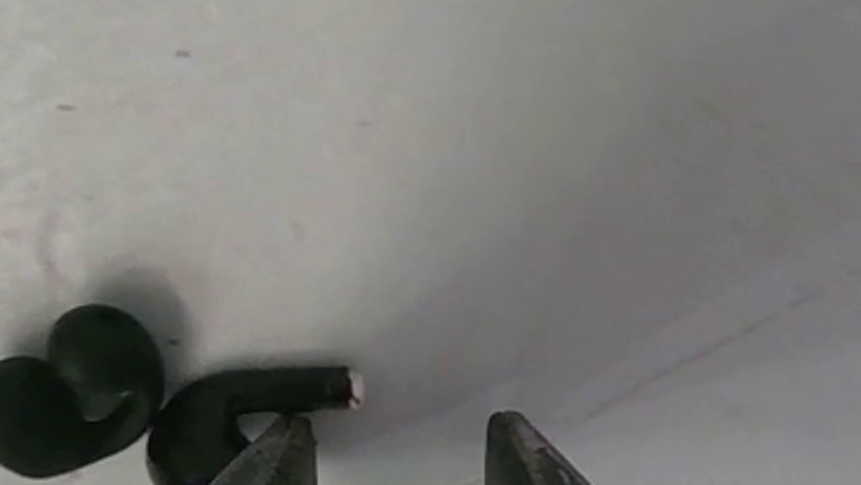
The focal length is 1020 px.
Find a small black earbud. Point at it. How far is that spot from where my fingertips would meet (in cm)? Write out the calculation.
Where the fingertips would meet: pixel (393, 429), depth ≈ 14.9 cm
Small black earbud: pixel (62, 406), depth ≈ 13.6 cm
Forward = object depth − fingertip depth = 13.6 − 14.9 = -1.3 cm
Right of the fingertips ≈ -4.4 cm
Down from the fingertips ≈ -0.5 cm
Straight-line distance = √(forward² + right² + down²) = √((-1.3)² + (-4.4)² + (-0.5)²) = 4.6 cm
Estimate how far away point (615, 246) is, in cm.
13.8
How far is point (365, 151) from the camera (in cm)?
12.9
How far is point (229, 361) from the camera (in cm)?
14.4
